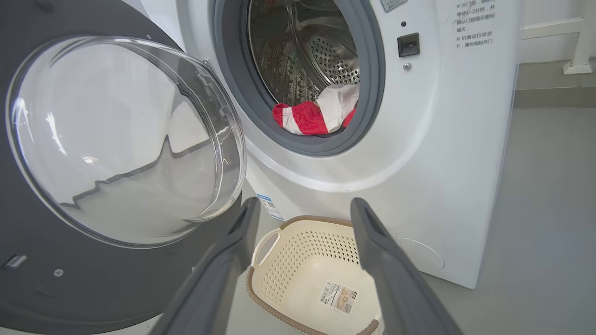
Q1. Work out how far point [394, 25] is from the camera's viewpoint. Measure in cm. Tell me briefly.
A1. About 23.8 cm from the camera.

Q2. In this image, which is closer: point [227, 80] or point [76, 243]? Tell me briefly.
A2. Point [76, 243] is in front.

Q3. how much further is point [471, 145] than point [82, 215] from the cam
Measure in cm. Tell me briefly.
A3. It's 3.7 cm farther away.

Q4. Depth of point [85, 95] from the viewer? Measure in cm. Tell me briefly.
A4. The camera is 21.9 cm from point [85, 95].

